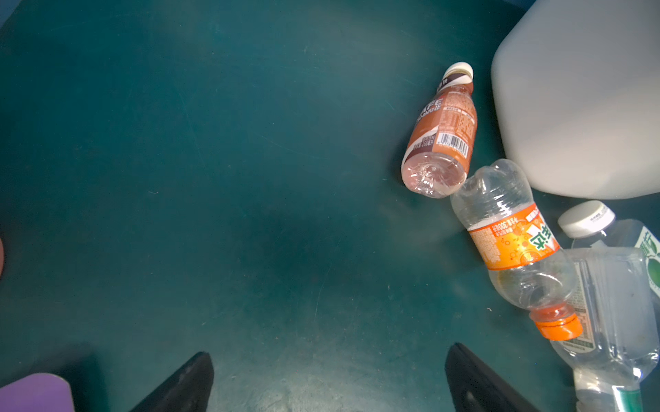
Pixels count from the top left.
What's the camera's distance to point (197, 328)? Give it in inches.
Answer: The camera is 7.3 inches from point (197, 328).
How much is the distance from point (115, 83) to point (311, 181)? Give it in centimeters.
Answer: They're about 20.3 centimeters apart.
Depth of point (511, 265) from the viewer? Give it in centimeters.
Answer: Around 20.4 centimeters.
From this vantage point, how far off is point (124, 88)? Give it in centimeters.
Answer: Somewhere near 21.8 centimeters.
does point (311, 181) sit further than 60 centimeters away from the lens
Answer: No
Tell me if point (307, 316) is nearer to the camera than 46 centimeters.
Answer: Yes
